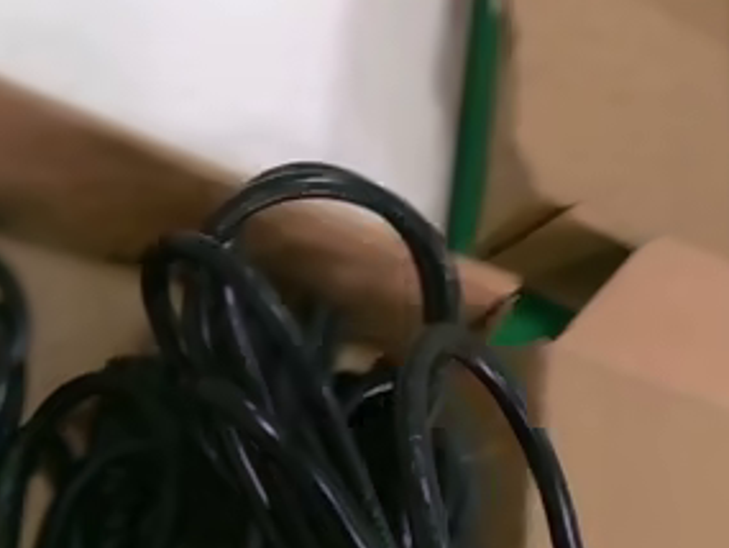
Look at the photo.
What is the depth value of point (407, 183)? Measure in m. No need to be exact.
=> 0.38 meters.
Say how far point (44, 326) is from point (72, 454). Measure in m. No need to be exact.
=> 0.04 meters.
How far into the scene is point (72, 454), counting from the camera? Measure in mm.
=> 279 millimeters.
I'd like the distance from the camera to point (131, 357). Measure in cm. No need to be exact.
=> 29 centimeters.
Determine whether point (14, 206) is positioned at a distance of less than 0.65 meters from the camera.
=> Yes.
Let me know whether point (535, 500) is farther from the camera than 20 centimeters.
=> Yes.
